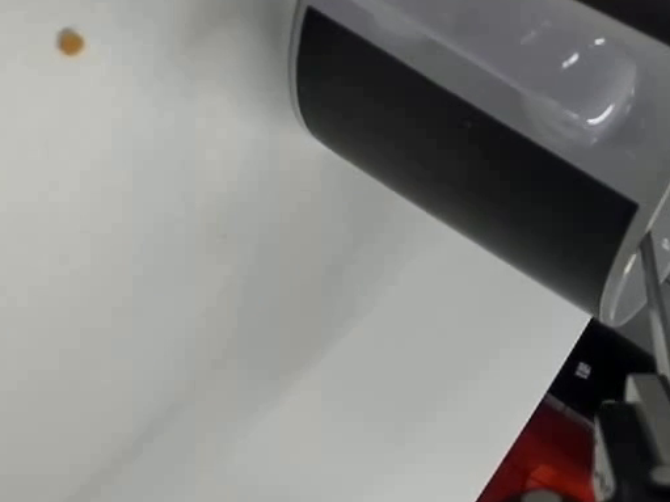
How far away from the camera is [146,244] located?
22.6 cm

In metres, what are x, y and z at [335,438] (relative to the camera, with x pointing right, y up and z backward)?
(0.001, -0.084, -0.403)

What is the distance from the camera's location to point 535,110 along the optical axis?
7.51 inches

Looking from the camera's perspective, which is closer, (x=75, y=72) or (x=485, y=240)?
(x=75, y=72)

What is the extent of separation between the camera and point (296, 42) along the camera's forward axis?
22.8 centimetres

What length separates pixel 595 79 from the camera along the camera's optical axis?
0.16 metres

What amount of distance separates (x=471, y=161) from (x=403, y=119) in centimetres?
2.0

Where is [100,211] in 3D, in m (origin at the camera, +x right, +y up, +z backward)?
(-0.049, 0.008, -0.209)

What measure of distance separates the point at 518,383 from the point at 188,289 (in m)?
0.47

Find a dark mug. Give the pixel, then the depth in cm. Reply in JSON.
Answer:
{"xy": [471, 165], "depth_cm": 20.8}

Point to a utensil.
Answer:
(658, 308)

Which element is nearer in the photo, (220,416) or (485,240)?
(485,240)

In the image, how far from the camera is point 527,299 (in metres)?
0.56

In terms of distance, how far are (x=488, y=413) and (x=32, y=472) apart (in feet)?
1.47

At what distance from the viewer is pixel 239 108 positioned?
227mm

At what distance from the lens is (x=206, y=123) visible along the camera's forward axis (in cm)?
22.1

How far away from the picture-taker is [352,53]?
0.715 feet

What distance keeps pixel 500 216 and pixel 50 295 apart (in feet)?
0.33

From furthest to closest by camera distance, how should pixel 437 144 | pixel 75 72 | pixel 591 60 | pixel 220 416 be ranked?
pixel 220 416 > pixel 437 144 > pixel 75 72 > pixel 591 60
